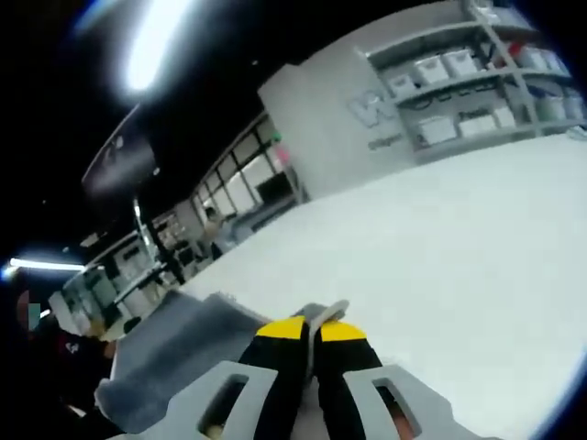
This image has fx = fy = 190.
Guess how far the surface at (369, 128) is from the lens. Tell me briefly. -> Estimated at 2.23 m.
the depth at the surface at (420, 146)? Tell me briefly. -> Maybe 1.83 m.
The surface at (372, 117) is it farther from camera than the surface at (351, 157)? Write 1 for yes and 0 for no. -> 0
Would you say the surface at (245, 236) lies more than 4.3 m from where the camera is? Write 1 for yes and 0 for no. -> 0
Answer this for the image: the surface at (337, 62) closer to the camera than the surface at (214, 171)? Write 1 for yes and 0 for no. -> 1
